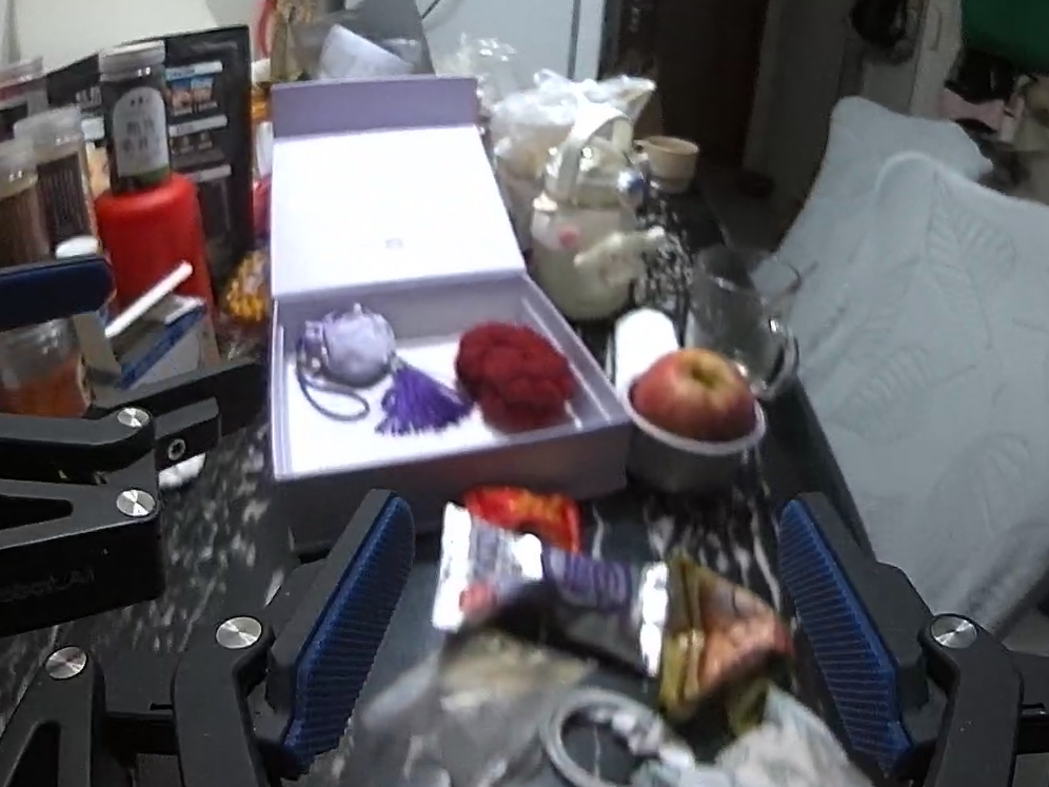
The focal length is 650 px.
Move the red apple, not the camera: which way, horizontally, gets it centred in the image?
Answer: Left
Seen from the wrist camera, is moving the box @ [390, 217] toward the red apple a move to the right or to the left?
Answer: Right
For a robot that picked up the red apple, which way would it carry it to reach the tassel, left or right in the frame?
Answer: Left
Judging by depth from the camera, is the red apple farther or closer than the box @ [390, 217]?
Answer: Closer
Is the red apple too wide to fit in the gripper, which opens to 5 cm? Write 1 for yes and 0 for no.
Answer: 1
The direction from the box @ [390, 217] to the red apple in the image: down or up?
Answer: Down
